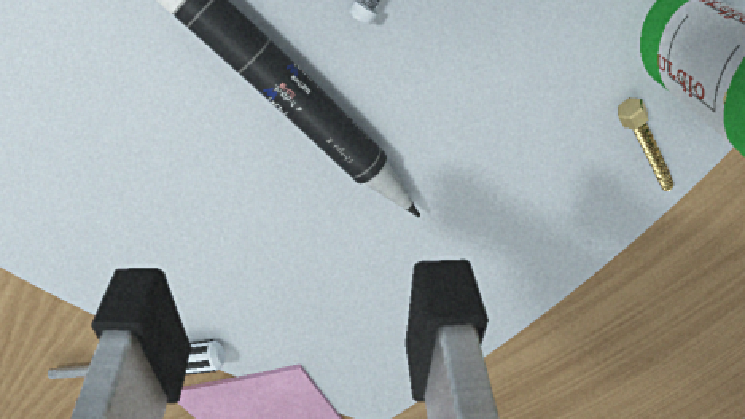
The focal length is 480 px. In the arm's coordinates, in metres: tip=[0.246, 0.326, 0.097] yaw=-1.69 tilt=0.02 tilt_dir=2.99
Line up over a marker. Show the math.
Marker: pixel (274, 77)
Going straight down, the gripper lands at: (308, 100)
Offset right in the image ≈ -0.011 m
Offset up in the image ≈ 0.011 m
Image right, in the arm's axes = (cos(yaw), sin(yaw)) = (cos(-1.69), sin(-1.69)) = (-0.119, -0.993)
Image up, in the arm's axes = (-sin(yaw), cos(yaw)) = (0.993, -0.119)
Move = offset right × image right + offset up × image up = -0.011 × (-0.119, -0.993) + 0.011 × (0.993, -0.119) = (0.012, 0.010) m
Target = tip + move = (0.246, 0.326) + (0.012, 0.010) = (0.258, 0.336) m
Length of the move = √(0.012² + 0.010²) = 0.016 m
Lined up before the move (within 0.02 m)? 0.016 < 0.02, so yes
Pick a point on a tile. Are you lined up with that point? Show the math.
Tile: pixel (266, 410)
Going straight down, the gripper lands at: (308, 100)
Offset right in the image ≈ -0.046 m
Offset up in the image ≈ -0.236 m
Image right, in the arm's axes = (cos(yaw), sin(yaw)) = (cos(-1.69), sin(-1.69)) = (-0.119, -0.993)
Image up, in the arm's axes = (-sin(yaw), cos(yaw)) = (0.993, -0.119)
Move = offset right × image right + offset up × image up = -0.046 × (-0.119, -0.993) + (-0.236) × (0.993, -0.119) = (-0.229, 0.074) m
Target = tip + move = (0.246, 0.326) + (-0.229, 0.074) = (0.017, 0.400) m
Length of the move = √((-0.229)² + 0.074²) = 0.241 m
Lined up (within 0.02 m)? 0.241 ≥ 0.02, so no
